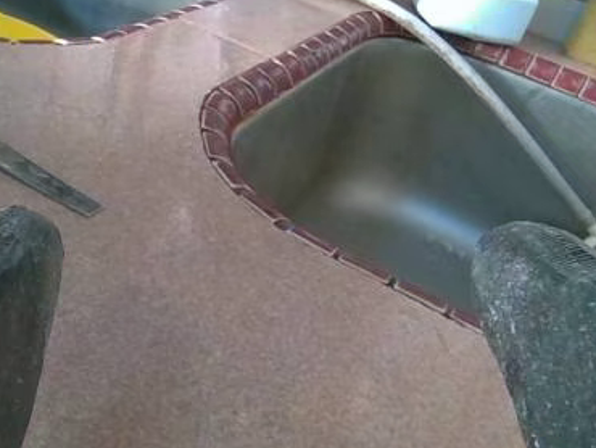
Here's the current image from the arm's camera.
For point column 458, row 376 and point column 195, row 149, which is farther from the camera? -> point column 195, row 149
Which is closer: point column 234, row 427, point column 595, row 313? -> point column 595, row 313
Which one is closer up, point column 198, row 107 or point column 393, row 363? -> point column 393, row 363
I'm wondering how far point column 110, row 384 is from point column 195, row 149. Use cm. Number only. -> 11.9
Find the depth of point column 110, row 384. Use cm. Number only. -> 14.8
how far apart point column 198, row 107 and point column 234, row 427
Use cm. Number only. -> 16.2
